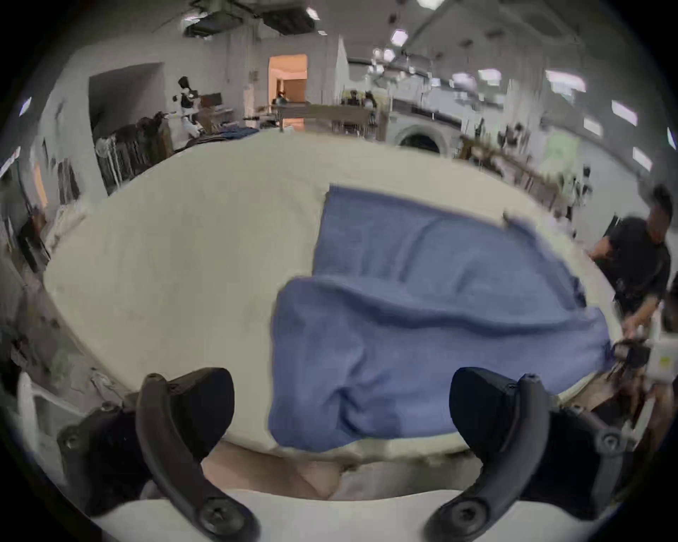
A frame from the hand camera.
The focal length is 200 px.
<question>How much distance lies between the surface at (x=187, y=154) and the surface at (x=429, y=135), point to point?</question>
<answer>1545 millimeters</answer>
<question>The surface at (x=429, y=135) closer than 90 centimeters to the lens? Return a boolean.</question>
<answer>False</answer>
